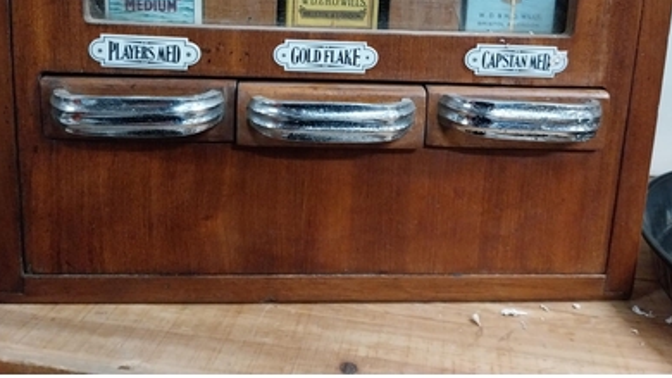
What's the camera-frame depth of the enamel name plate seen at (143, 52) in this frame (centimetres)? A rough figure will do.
Around 45 centimetres.

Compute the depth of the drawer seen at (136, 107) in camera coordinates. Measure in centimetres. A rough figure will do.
Around 45 centimetres.

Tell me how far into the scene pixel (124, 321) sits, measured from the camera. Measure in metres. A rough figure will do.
Around 0.46 metres.

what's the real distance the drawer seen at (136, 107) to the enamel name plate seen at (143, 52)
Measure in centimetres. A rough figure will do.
Around 3 centimetres.

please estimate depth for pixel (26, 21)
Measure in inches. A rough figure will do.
Around 17 inches.

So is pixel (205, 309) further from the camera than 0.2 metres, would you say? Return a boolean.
True

